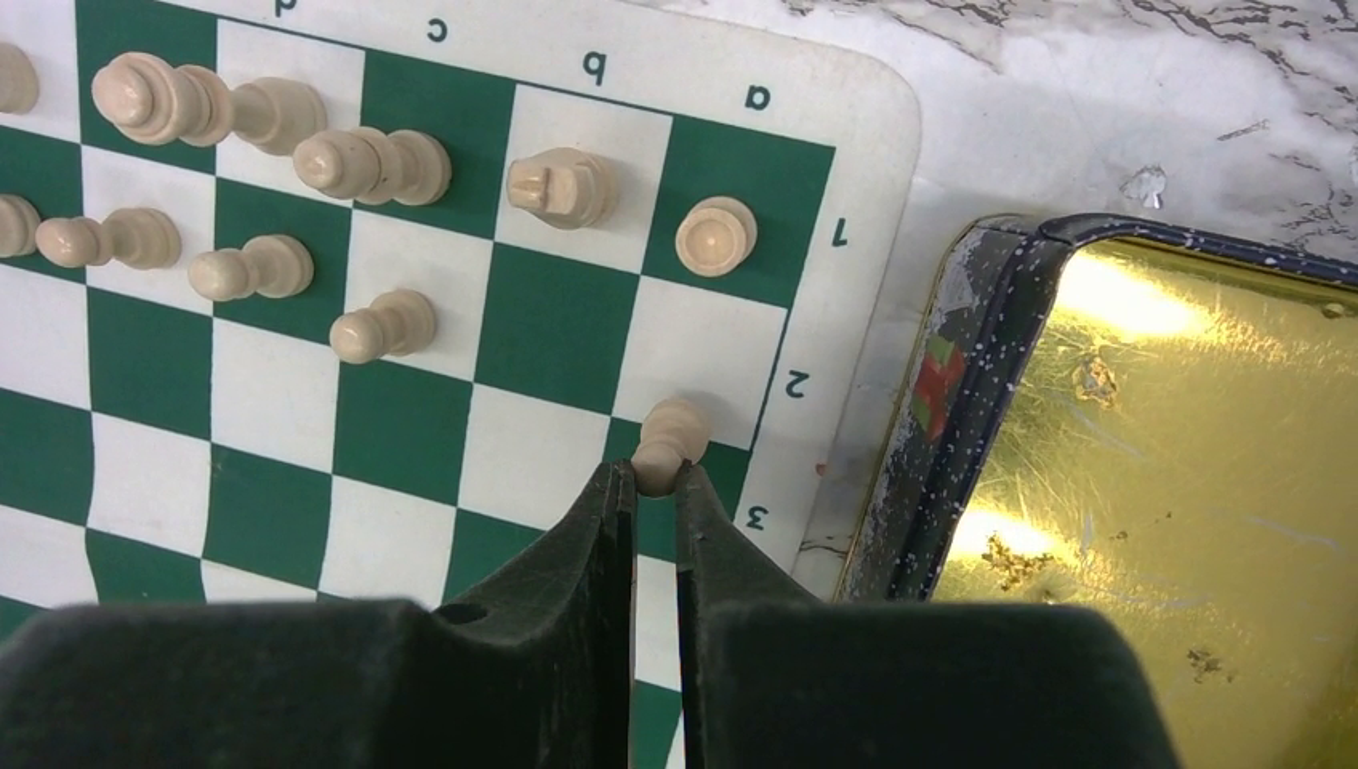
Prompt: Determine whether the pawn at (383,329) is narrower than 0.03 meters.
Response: Yes.

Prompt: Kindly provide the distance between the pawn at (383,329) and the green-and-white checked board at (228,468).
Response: Roughly 8.1 centimeters.

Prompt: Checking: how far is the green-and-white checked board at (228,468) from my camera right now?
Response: Looks like 19.7 centimeters.

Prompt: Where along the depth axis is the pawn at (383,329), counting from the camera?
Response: 15.9 centimeters, roughly.

